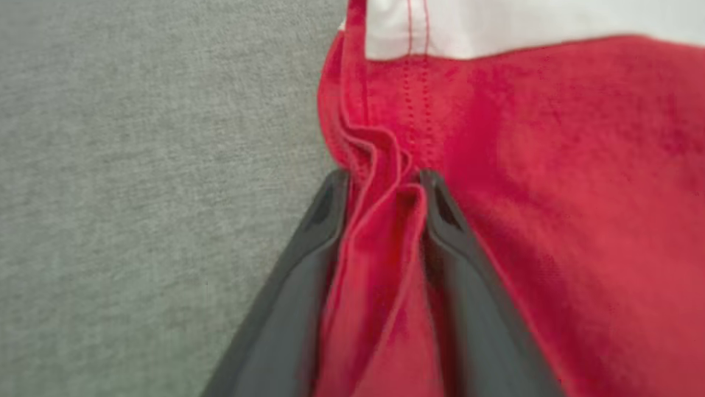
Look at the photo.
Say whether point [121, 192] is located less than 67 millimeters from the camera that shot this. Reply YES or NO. NO
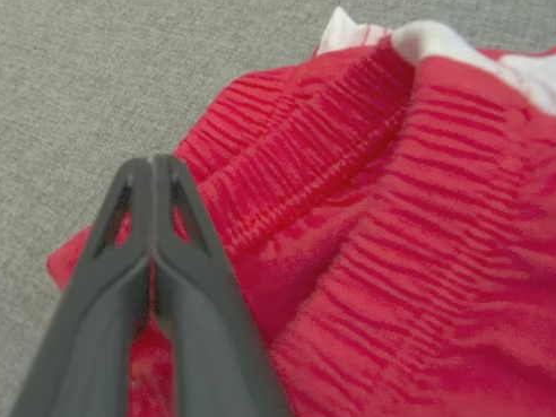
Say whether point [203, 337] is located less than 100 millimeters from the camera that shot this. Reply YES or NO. YES
